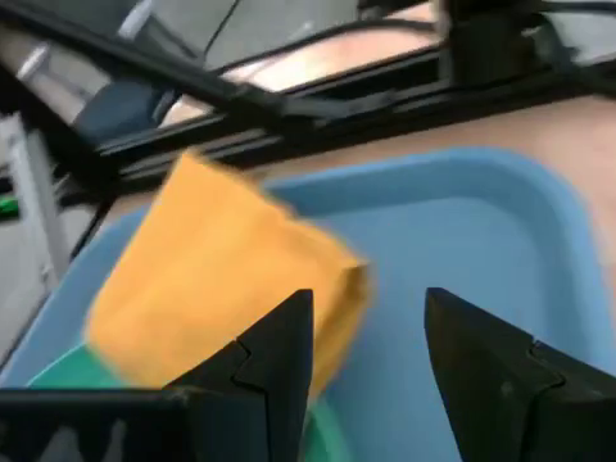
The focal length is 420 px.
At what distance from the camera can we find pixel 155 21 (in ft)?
5.164

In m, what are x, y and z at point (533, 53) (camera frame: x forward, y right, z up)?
(0.228, 0.128, 0.101)

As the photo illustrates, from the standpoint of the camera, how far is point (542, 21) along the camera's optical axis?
0.724 feet

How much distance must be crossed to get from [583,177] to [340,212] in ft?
0.435

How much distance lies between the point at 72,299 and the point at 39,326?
0.090 feet

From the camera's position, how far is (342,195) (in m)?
0.257

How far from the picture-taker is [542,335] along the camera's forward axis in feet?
0.537

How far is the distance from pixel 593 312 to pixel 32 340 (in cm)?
33.3

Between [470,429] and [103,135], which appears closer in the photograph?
[470,429]

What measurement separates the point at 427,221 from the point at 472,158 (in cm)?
4.0

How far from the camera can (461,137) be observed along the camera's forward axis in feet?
0.829

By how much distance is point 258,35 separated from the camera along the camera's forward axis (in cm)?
241.0

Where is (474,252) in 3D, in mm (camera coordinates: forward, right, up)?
(201, 82, -10)

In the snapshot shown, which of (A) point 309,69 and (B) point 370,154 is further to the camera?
(A) point 309,69

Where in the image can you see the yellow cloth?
[217, 282]

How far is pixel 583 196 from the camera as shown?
0.192m

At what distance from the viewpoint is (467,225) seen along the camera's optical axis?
211 mm

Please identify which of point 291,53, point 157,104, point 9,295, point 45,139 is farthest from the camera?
point 9,295
